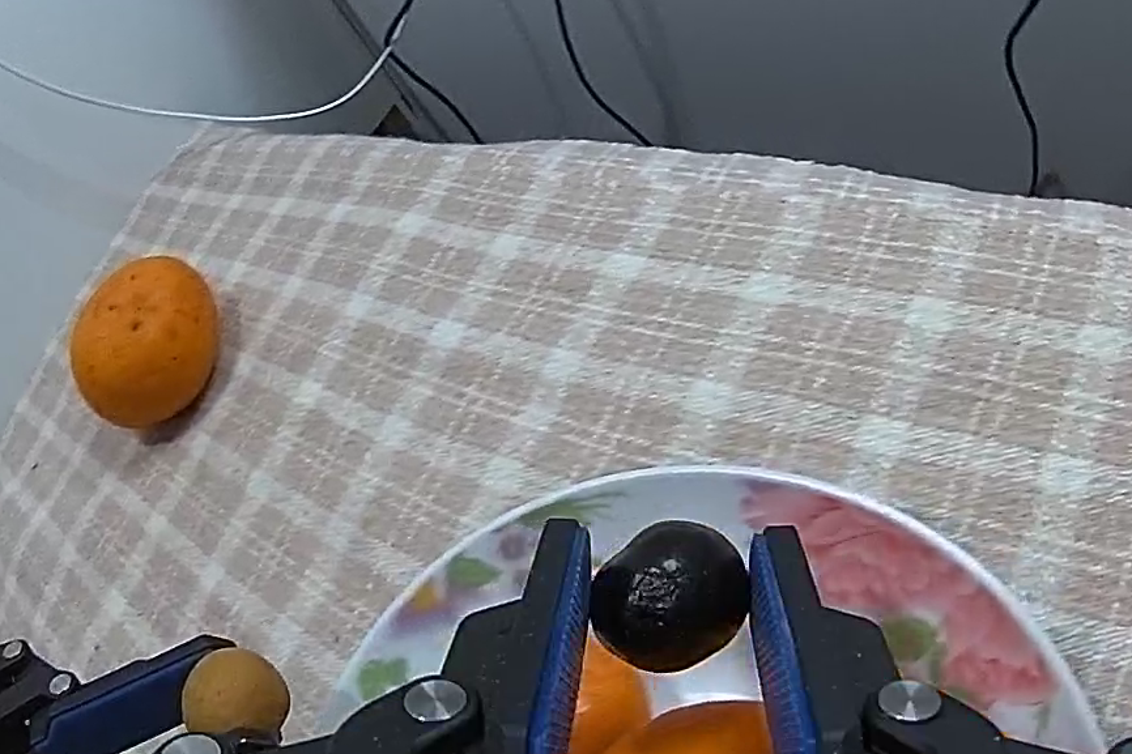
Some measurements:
Not the pixel distance, the real one: how far is the flowered white plate seen at (954, 625) from the orange seen at (141, 353) in inches?
11.4
Can you estimate how wide the small dark round fruit seen at (671, 595) actually is in inches?
0.9
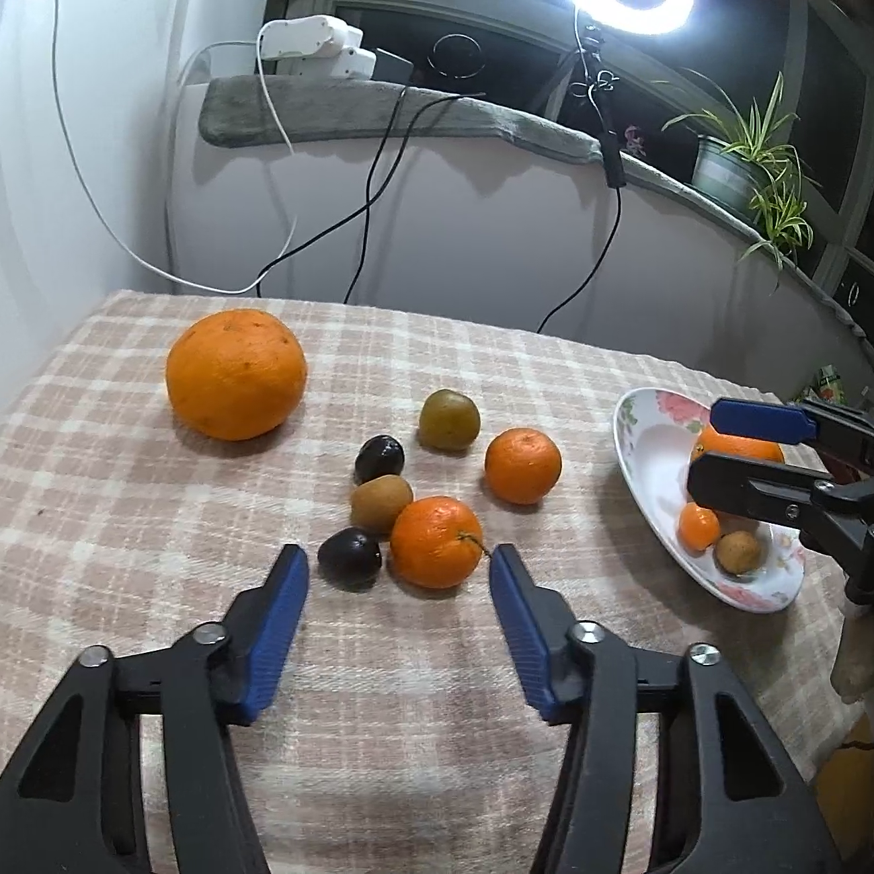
Not the pixel distance, the real one: how far is the brown-green fruit seen at (379, 499) from the beige checked cloth seen at (398, 751) in inches?
4.0
Can you estimate how wide the green fruit seen at (450, 423) actually is in inches?
1.3
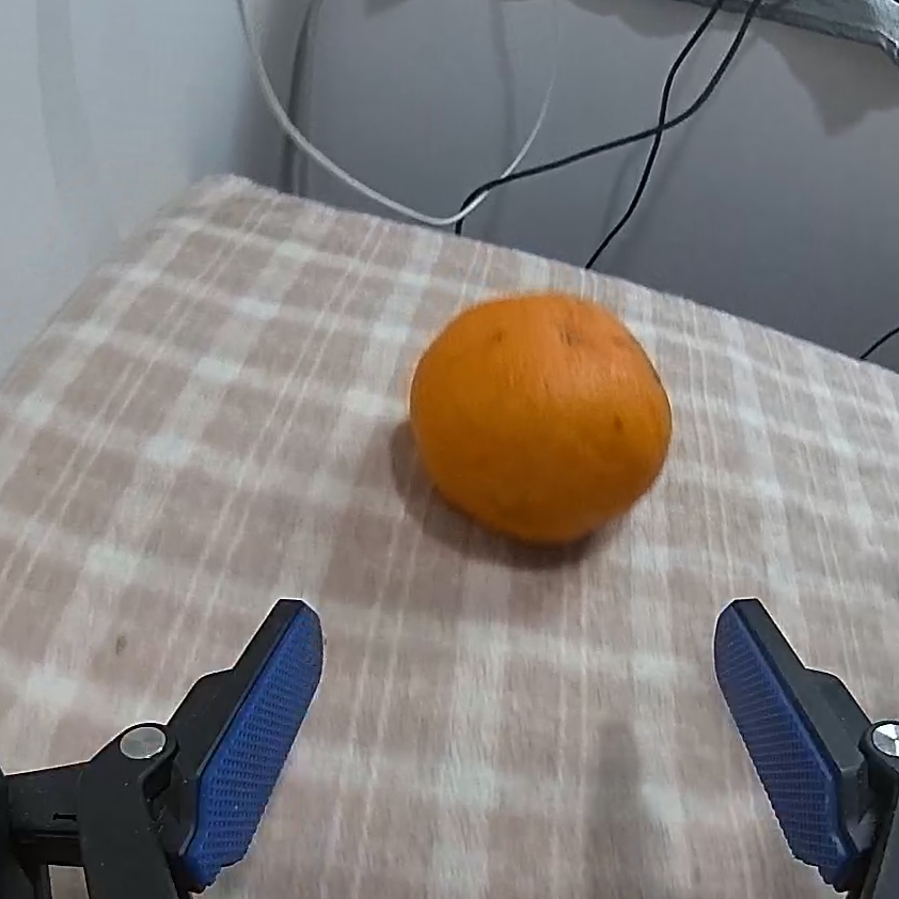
Can you estimate how wide the orange seen at (540, 418) actually is in inches?
2.6
